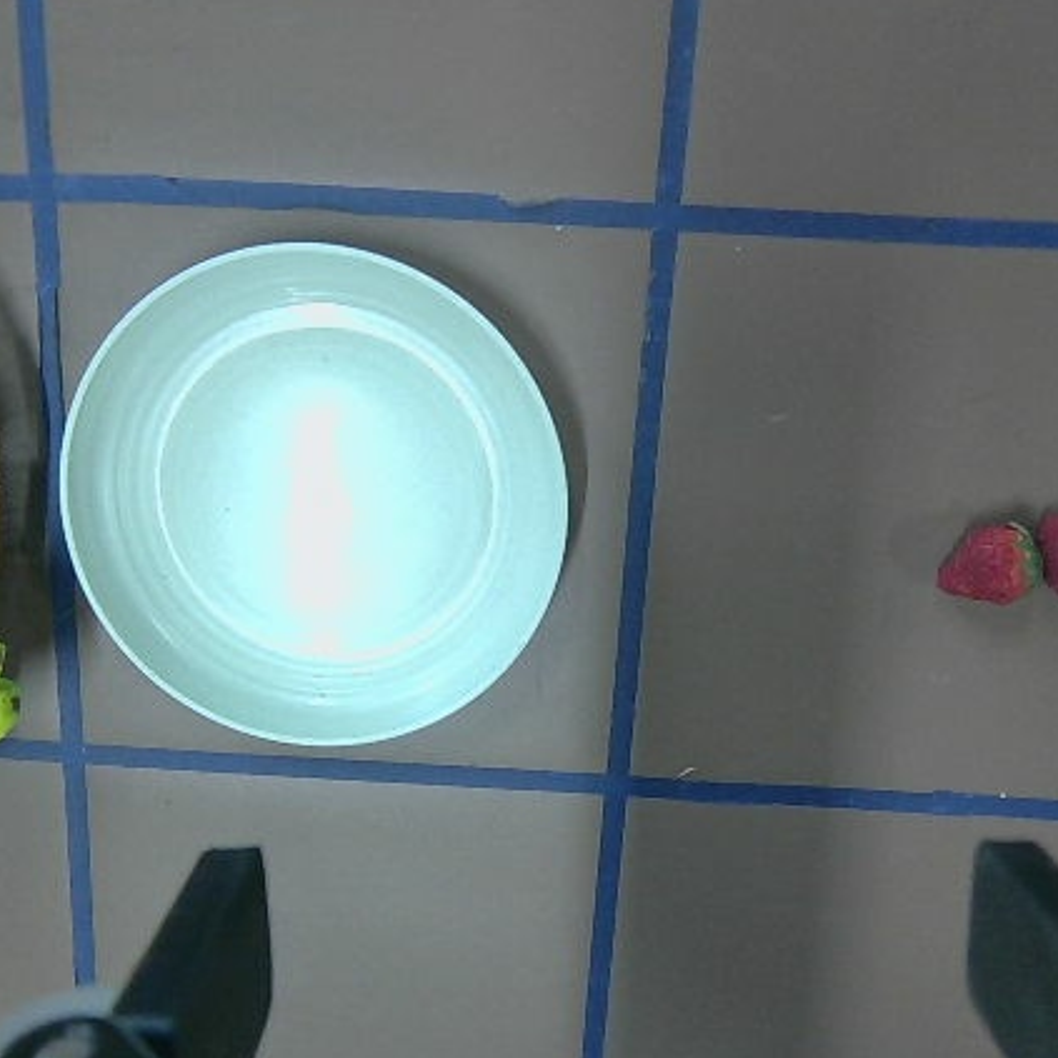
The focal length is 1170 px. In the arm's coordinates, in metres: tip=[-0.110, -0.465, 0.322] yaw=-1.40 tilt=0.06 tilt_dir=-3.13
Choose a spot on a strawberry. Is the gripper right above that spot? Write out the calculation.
Strawberry: pixel (994, 564)
Spot straight below the gripper: (586, 471)
Gap right in the image: about 0.158 m
Gap up in the image: about -0.033 m
Image right, in the arm's axes = (cos(yaw), sin(yaw)) = (cos(-1.40), sin(-1.40)) = (0.170, -0.985)
Image up, in the arm's axes = (-sin(yaw), cos(yaw)) = (0.985, 0.170)
Move = gap right * image right + gap up * image up = 0.158 * (0.170, -0.985) + (-0.033) * (0.985, 0.170) = (-0.006, -0.161) m
New position = tip + move = (-0.110, -0.465) + (-0.006, -0.161) = (-0.116, -0.626) m
Length of the move = sqrt((-0.006)^2 + (-0.161)^2) = 0.161 m
Lined up (within 0.02 m)? 0.161 >= 0.02, so no
